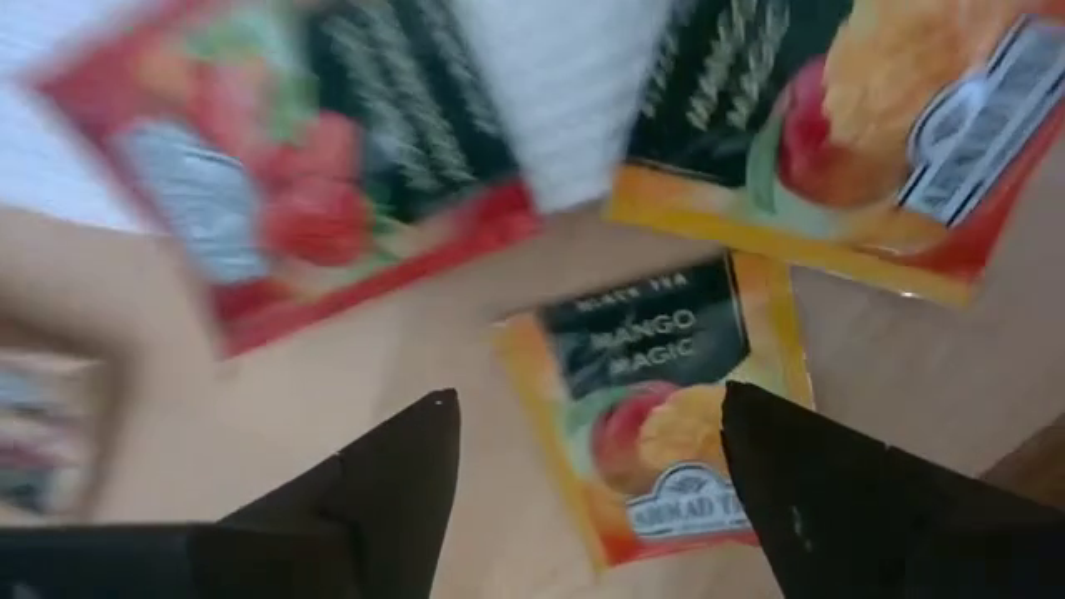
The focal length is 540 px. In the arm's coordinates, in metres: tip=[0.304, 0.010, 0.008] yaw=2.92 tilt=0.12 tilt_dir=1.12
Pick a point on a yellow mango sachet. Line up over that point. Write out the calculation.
Yellow mango sachet: pixel (666, 400)
Going straight down, the gripper lands at: (584, 375)
Gap right in the image ≈ 0.018 m
Gap up in the image ≈ -0.006 m
Image right, in the arm's axes = (cos(yaw), sin(yaw)) = (cos(2.92), sin(2.92)) = (-0.976, 0.220)
Image up, in the arm's axes = (-sin(yaw), cos(yaw)) = (-0.220, -0.976)
Move = gap right × image right + gap up × image up = 0.018 × (-0.976, 0.220) + (-0.006) × (-0.220, -0.976) = (-0.016, 0.010) m
Goal = tip + move = (0.304, 0.010) + (-0.016, 0.010) = (0.288, 0.020) m
Distance to move = √((-0.016)² + 0.010²) = 0.019 m
Lined up to begin with (within 0.02 m)? 0.019 < 0.02, so yes
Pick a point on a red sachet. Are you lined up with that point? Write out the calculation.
Red sachet: pixel (285, 167)
Going straight down, the gripper lands at: (584, 375)
Gap right in the image ≈ -0.054 m
Gap up in the image ≈ 0.046 m
Image right, in the arm's axes = (cos(yaw), sin(yaw)) = (cos(2.92), sin(2.92)) = (-0.976, 0.220)
Image up, in the arm's axes = (-sin(yaw), cos(yaw)) = (-0.220, -0.976)
Move = gap right × image right + gap up × image up = -0.054 × (-0.976, 0.220) + 0.046 × (-0.220, -0.976) = (0.043, -0.057) m
Goal = tip + move = (0.304, 0.010) + (0.043, -0.057) = (0.347, -0.047) m
Distance to move = √(0.043² + (-0.057)²) = 0.071 m
Lined up (within 0.02 m)? 0.071 ≥ 0.02, so no
